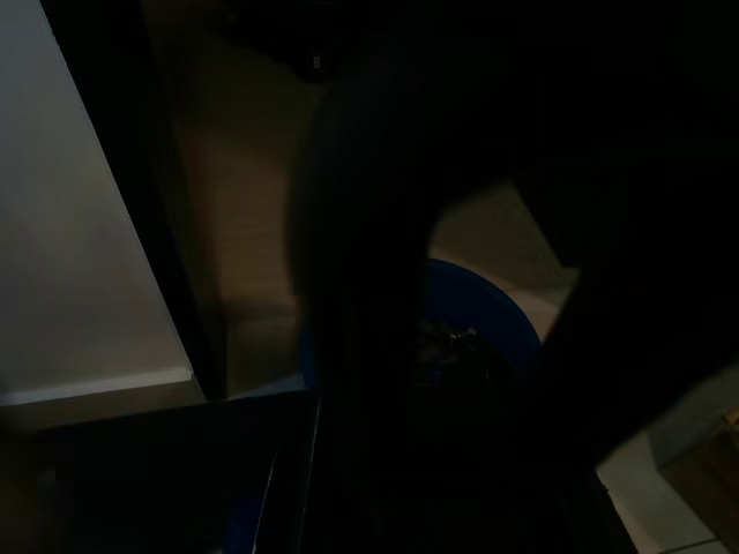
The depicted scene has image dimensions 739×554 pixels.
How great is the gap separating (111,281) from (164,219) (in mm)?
107

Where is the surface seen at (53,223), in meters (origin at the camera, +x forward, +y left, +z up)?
(0.402, 0.271, 0.041)

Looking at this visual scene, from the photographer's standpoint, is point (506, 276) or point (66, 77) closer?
point (66, 77)

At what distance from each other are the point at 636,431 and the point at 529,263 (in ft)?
2.849

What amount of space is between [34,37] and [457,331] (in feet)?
1.621

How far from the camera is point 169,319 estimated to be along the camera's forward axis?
1.769 feet

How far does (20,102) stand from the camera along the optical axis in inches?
12.58

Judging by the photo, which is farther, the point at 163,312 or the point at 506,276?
the point at 506,276

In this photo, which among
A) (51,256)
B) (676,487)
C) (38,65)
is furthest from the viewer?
(676,487)

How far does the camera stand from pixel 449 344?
575 mm

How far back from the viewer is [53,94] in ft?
1.046

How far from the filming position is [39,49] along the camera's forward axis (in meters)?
0.297

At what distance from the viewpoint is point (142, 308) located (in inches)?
20.19

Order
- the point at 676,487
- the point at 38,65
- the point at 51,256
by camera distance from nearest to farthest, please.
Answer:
the point at 38,65 < the point at 51,256 < the point at 676,487

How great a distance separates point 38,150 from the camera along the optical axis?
348 mm

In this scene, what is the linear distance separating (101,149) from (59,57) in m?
0.070

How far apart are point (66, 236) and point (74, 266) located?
0.041 meters

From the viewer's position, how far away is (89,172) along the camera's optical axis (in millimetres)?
369

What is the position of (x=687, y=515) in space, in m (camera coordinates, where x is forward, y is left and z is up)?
(0.671, -0.452, -0.349)

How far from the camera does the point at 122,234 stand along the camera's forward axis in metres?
0.424

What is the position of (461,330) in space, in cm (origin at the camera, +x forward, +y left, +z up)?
(59.5, -11.5, -7.6)

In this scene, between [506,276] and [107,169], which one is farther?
[506,276]

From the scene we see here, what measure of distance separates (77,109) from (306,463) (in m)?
0.354
